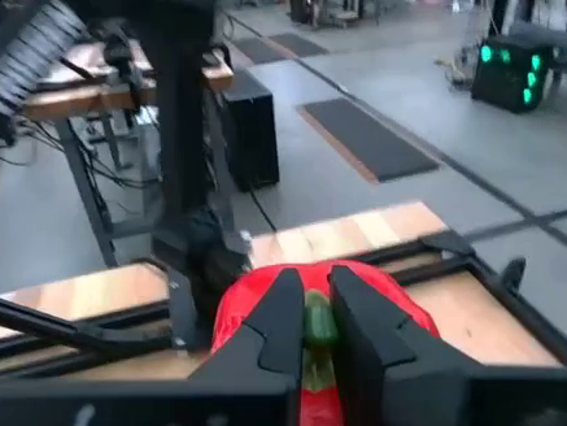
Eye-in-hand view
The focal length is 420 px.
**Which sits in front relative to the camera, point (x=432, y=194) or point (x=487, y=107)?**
Point (x=432, y=194)

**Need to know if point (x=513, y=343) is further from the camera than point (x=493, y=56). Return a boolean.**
False

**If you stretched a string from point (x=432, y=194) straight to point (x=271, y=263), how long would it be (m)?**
1.82 meters

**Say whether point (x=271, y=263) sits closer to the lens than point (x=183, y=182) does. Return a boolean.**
False

